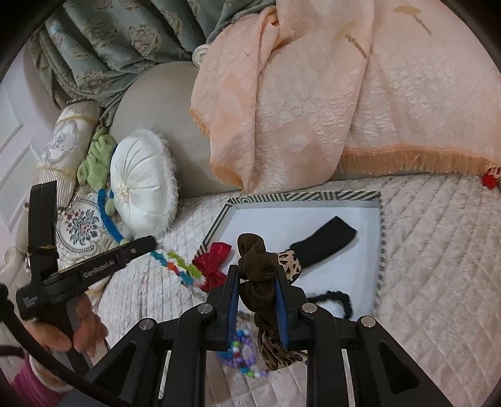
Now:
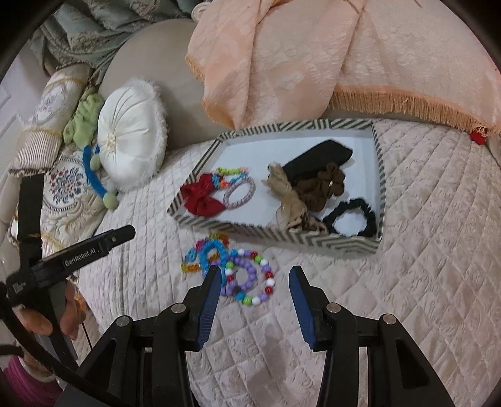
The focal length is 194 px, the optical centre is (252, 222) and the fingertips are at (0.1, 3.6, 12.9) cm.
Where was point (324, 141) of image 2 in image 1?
[330, 220]
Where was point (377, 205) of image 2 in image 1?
[373, 296]
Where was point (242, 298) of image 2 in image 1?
[246, 371]
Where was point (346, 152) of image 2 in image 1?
[350, 232]
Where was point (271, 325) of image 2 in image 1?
[268, 394]
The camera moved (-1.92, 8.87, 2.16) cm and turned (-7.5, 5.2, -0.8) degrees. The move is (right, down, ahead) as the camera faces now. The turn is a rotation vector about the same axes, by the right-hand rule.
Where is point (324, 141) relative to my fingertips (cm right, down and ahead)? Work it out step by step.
In image 1: (330, 220)
Lens distortion: too large to triangulate
Depth by eye ≈ 26.8 cm
Right of the camera ≈ 11.3 cm
Down from the camera ≈ -12.5 cm
From the fingertips = (right, down, depth) - fingertips = (11.3, -12.5, 26.8) - (0.1, 3.6, 12.9) = (11.2, -16.1, 13.9) cm
Between the fingers? no
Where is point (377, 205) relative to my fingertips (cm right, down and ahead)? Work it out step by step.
In image 1: (373, 296)
Lens distortion: too large to triangulate
Depth by eye ≈ 19.9 cm
Right of the camera ≈ 15.2 cm
Down from the camera ≈ -2.0 cm
From the fingertips = (right, down, depth) - fingertips = (15.2, -2.0, 19.9) - (0.1, 3.6, 12.9) = (15.1, -5.6, 7.0) cm
Between the fingers? no
